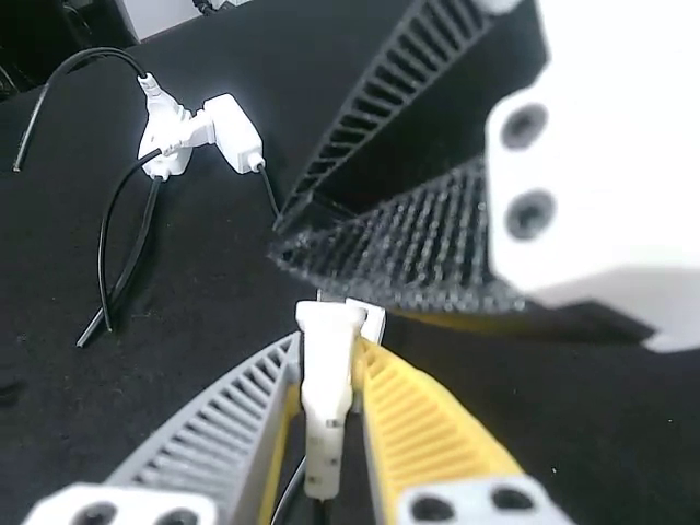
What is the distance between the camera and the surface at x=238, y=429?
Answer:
That's 0.092 metres.
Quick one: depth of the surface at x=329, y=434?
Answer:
Its depth is about 0.116 metres.
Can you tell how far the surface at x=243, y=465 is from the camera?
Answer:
Approximately 0.084 metres.
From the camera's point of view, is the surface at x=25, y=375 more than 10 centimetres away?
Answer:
yes
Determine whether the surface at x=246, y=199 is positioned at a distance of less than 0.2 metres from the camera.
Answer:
no
